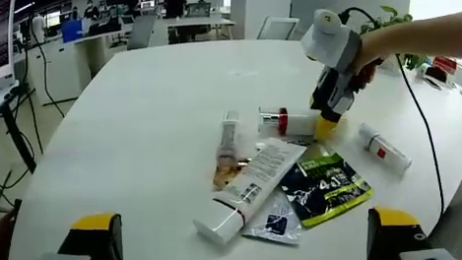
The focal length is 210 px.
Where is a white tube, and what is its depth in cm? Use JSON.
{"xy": [232, 206], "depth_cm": 19.6}
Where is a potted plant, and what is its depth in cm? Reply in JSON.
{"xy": [412, 61], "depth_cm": 78.2}
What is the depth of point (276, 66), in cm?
71.9
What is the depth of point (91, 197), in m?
0.21
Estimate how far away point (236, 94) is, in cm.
49.5
